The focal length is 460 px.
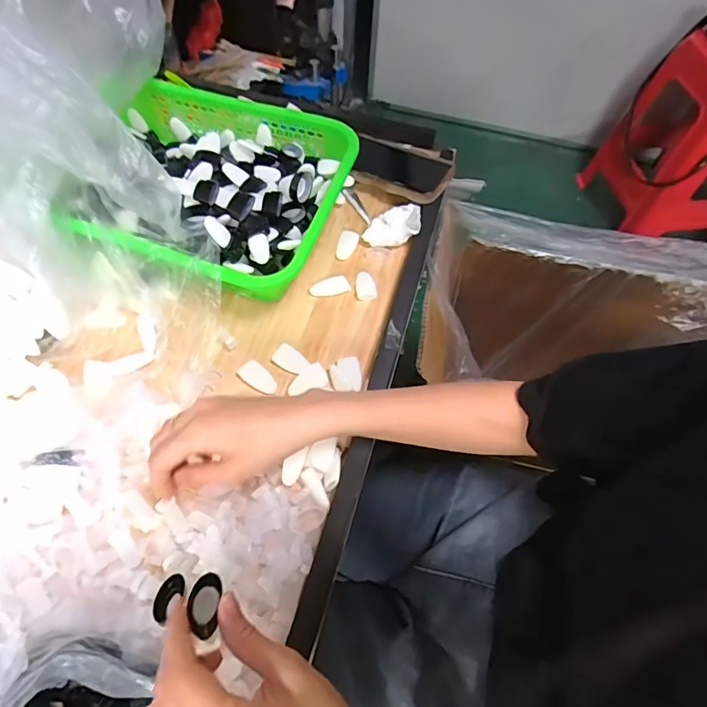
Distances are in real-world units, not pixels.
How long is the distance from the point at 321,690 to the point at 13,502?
0.33 meters

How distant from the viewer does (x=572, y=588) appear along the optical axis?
14.48 inches

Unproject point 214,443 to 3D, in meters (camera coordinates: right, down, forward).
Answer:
(-0.104, 0.067, 0.343)

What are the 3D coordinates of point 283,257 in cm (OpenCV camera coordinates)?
(-8.1, -11.1, 53.4)

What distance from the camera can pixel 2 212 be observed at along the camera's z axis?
17.25 inches

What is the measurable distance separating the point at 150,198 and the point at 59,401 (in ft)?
0.74

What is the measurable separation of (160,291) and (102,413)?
0.14m

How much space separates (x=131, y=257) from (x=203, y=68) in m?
1.13

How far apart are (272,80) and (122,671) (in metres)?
1.48

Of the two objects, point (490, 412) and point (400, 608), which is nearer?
point (490, 412)

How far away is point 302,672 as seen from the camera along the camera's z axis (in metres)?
0.26

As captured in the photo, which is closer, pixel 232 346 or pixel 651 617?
pixel 651 617

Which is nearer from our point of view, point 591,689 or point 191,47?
point 591,689

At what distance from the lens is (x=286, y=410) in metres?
0.36

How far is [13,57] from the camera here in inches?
15.06

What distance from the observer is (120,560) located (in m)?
0.38

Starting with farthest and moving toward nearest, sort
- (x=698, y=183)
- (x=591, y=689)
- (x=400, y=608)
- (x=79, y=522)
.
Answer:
(x=698, y=183) > (x=400, y=608) > (x=79, y=522) > (x=591, y=689)

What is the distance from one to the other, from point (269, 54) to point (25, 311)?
52.95 inches

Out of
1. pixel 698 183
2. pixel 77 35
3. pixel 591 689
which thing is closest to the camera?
pixel 591 689

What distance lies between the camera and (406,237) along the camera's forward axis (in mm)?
595

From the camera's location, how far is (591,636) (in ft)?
1.14

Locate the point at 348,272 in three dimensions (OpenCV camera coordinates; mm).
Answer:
(-6, -102, 579)

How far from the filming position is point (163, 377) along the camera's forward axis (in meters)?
0.48
